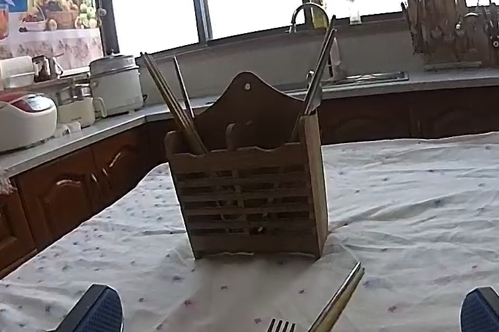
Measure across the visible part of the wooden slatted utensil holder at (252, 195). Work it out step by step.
Real span ≈ 19.0 cm
Edges: (236, 77), (253, 252)
Span in pixels = √((253 − 236)² + (252 − 77)²) = 176 px
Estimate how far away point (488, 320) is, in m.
0.085
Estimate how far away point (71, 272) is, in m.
0.423
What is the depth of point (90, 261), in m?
0.449
